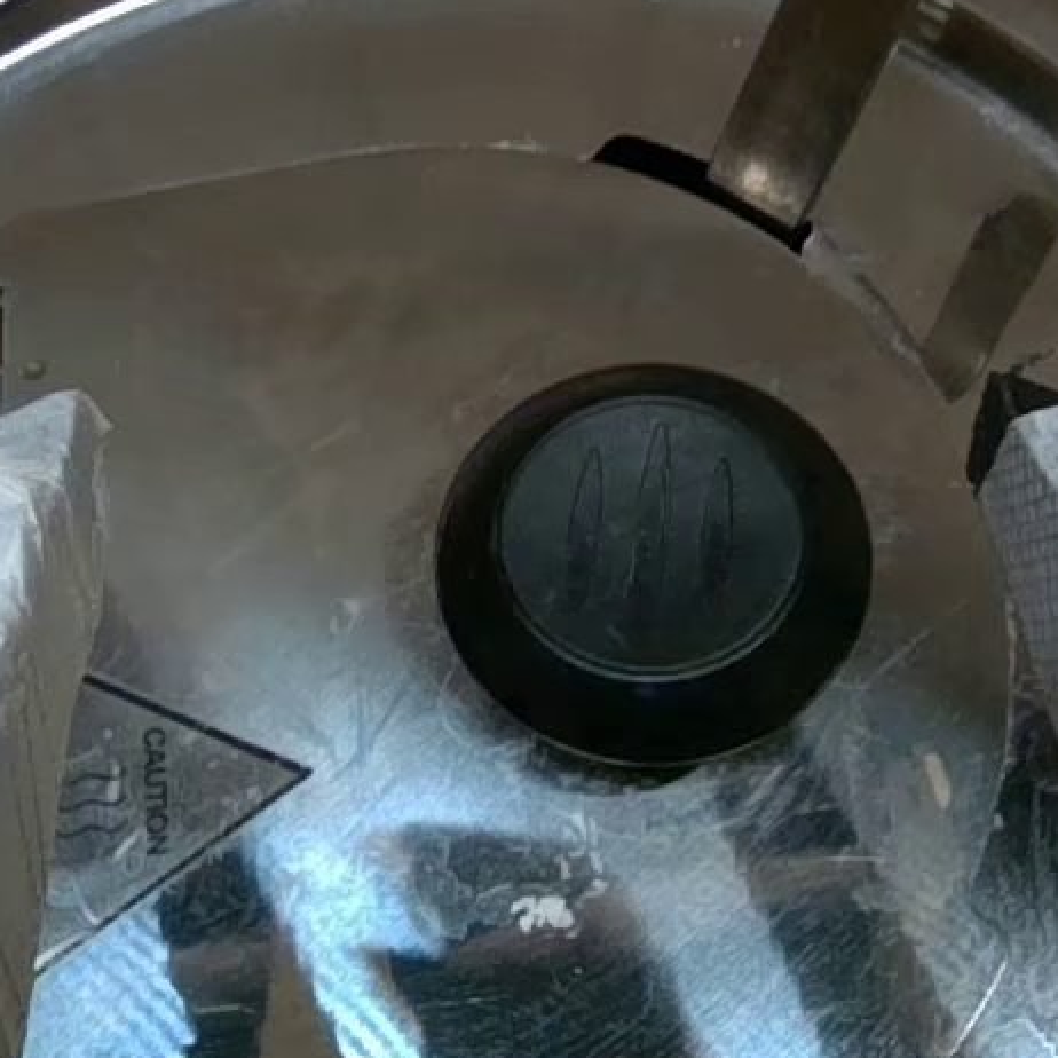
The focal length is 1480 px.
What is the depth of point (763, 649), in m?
0.144
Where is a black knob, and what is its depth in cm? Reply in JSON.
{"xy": [651, 557], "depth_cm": 14.8}
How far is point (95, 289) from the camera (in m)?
0.182
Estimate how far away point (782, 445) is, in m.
0.151
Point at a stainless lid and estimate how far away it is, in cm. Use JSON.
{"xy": [330, 282], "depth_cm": 17.3}
